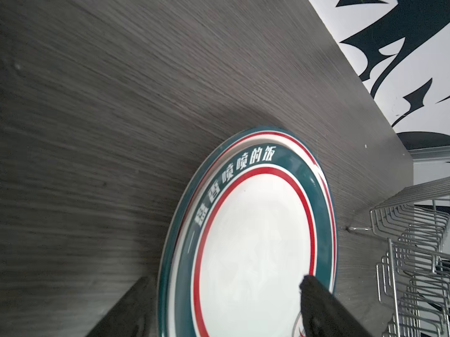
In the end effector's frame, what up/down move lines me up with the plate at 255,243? Go 36 millimeters down.
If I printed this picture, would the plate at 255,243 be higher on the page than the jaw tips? Yes.
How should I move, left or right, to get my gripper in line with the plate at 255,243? Right, that's it.
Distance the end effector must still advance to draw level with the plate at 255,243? That'd be 63 millimeters.
